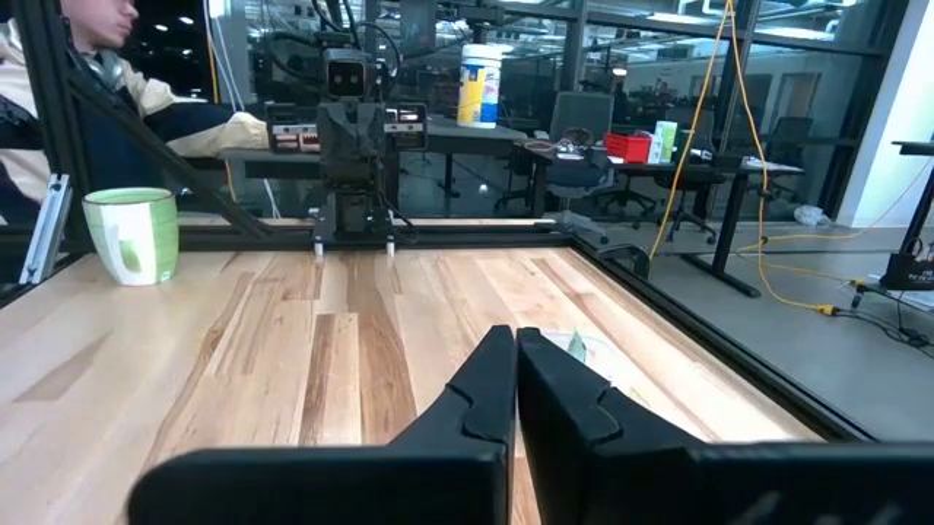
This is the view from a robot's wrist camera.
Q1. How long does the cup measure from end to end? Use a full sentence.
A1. Physically, the cup is about 0.125 m in length.

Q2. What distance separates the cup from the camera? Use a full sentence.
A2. From the lens, the cup is about 0.542 m away.

